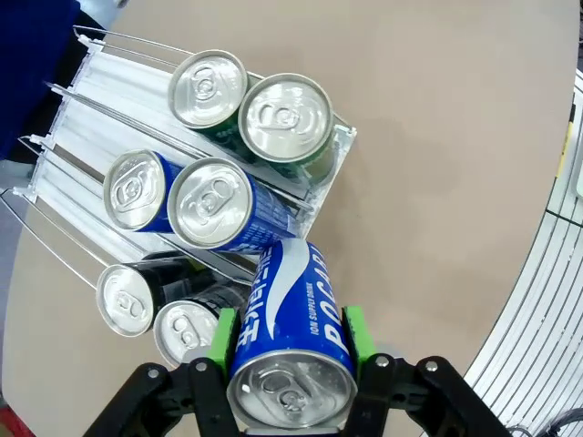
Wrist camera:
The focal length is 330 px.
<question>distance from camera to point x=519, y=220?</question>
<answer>28.5 cm.</answer>
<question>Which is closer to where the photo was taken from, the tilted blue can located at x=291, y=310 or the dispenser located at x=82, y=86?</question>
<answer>The tilted blue can.</answer>
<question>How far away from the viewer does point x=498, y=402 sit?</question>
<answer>40.1 cm.</answer>
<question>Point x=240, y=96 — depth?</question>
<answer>17.9 cm.</answer>
